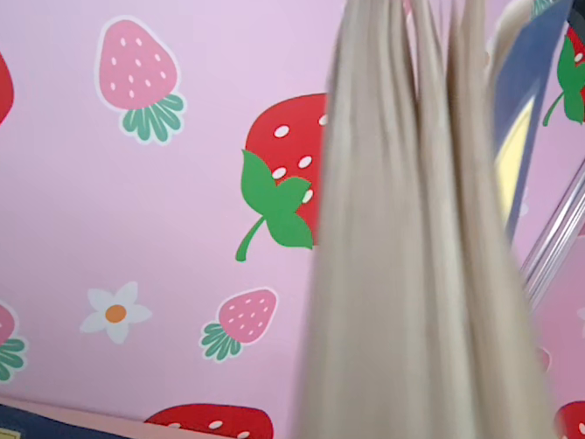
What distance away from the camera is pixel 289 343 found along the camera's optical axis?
725 mm

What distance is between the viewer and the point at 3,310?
1.882 feet

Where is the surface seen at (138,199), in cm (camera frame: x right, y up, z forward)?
(-13.3, 1.3, 59.2)

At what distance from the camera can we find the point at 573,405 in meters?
0.759

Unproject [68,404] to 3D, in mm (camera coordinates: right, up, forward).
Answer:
(-213, -175, 629)

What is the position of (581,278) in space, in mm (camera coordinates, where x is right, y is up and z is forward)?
(438, -83, 815)

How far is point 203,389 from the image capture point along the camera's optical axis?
692mm

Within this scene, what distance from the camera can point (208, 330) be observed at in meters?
0.669

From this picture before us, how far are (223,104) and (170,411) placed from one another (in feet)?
1.056

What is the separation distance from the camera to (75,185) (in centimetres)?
56.6

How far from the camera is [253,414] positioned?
735 mm

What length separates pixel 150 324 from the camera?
0.637 m

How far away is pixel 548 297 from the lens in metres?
0.849
